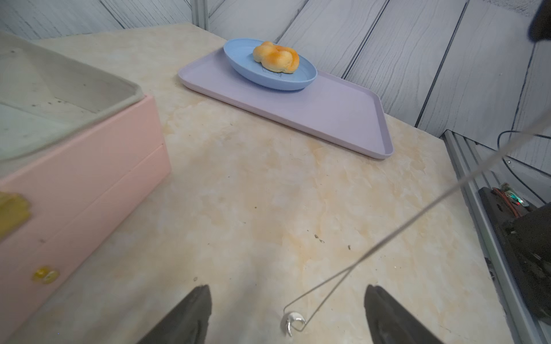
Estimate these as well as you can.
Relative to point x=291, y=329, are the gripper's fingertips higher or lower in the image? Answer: In the image, the gripper's fingertips appear higher than point x=291, y=329.
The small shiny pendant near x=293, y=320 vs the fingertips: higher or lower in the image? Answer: The small shiny pendant near x=293, y=320 is lower in the image.
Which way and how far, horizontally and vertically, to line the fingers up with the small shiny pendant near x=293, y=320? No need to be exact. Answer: 1 centimeter right / 6 centimeters down.
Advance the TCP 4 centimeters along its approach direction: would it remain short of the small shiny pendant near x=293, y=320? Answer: Nope.
